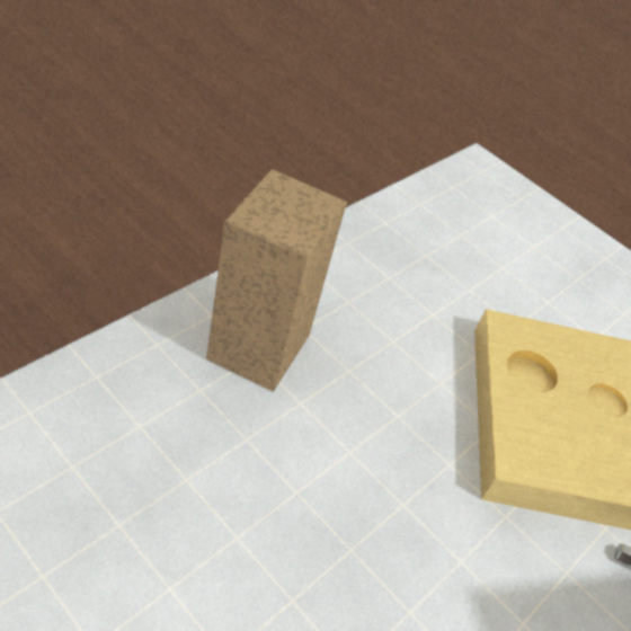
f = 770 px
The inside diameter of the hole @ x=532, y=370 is 30 millimetres.
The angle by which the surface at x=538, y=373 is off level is 0 deg.
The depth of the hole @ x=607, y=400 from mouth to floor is 4 millimetres.
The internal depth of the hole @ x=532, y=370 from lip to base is 6 millimetres.
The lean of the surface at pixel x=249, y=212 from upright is 90 deg.
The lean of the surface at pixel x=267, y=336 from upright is 0 deg.
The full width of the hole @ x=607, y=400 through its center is 23 millimetres.
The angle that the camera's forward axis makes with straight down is 44 deg.
